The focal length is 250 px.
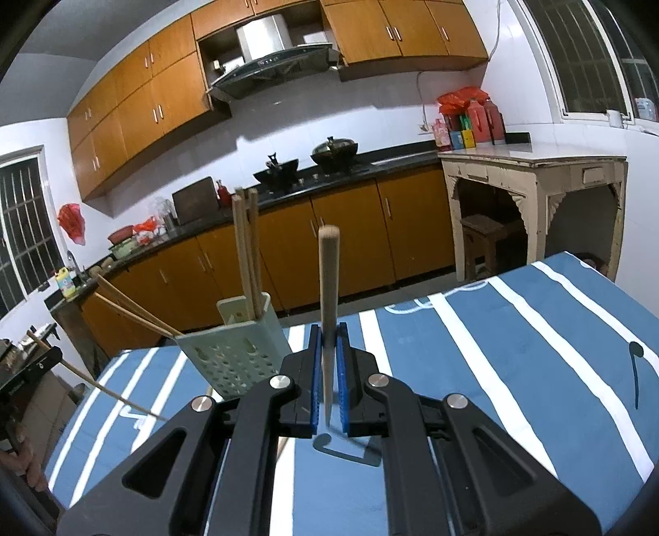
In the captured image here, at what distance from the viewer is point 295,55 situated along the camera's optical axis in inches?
45.04

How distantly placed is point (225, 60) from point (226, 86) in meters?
0.537

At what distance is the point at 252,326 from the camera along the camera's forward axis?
0.259 metres

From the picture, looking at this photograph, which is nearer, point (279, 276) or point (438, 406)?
point (438, 406)

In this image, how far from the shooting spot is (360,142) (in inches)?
69.44

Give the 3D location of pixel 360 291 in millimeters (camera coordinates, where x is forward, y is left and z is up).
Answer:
(1662, -205, -159)

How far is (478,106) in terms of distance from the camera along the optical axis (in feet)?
4.191

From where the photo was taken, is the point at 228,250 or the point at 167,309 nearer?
the point at 228,250

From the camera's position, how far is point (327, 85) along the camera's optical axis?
1.583 meters

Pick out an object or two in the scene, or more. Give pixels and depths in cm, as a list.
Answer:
- holder [235,350]: 27.5 cm

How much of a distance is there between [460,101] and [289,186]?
4.675 feet

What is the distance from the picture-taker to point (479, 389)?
246mm

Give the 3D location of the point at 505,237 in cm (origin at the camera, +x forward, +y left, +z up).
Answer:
(101.0, -85.5, 14.4)

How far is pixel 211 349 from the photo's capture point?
0.895ft

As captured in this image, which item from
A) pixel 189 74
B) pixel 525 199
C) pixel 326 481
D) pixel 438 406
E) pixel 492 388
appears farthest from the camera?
pixel 189 74

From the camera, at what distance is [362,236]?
148.3 centimetres

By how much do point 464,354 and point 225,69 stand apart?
2303 mm

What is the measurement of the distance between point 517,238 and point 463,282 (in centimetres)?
48.6
